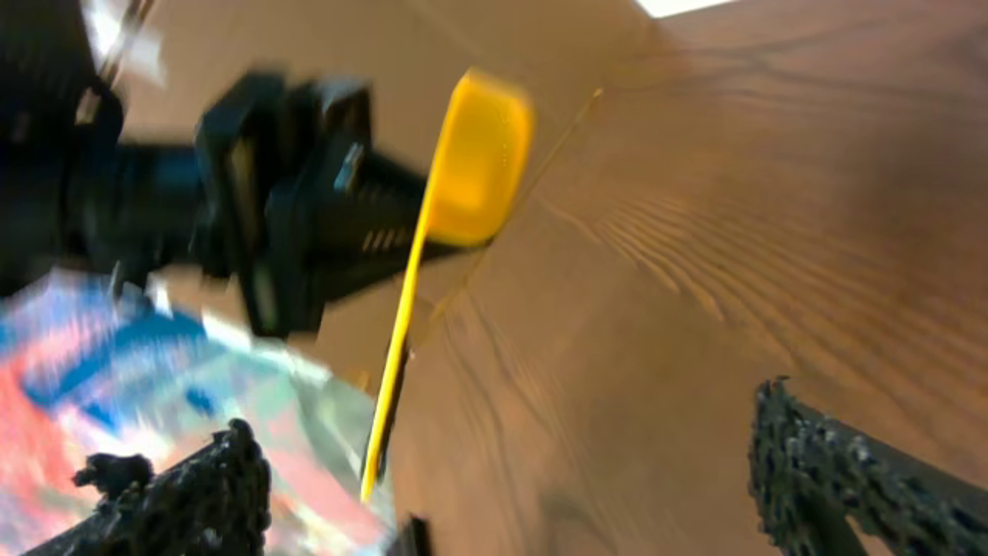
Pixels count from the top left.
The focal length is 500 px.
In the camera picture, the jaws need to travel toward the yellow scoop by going up.
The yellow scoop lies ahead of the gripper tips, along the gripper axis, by 0.119 metres.
